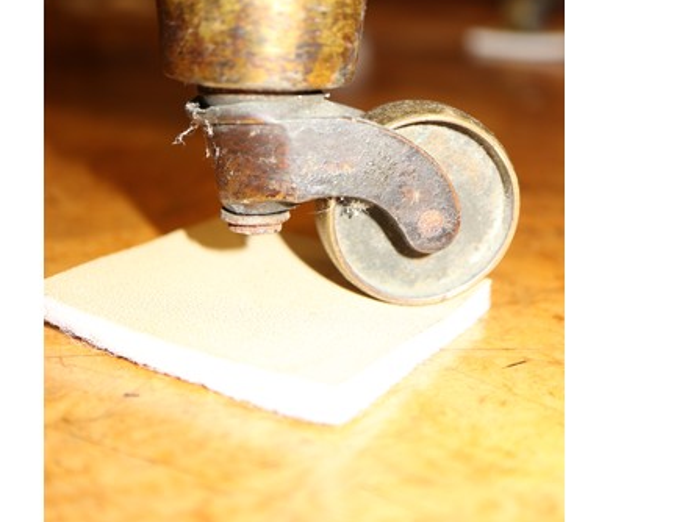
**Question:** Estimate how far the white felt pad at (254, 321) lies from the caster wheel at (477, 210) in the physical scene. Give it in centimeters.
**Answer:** 4.4 cm

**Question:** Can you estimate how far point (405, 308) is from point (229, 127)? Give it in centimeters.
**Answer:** 4.8 cm

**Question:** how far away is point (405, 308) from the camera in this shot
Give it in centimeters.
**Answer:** 28.3 cm

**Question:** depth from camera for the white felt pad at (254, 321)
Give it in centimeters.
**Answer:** 27.7 cm

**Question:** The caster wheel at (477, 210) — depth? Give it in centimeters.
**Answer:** 28.6 cm

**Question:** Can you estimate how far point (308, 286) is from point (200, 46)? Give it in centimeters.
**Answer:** 5.8 cm

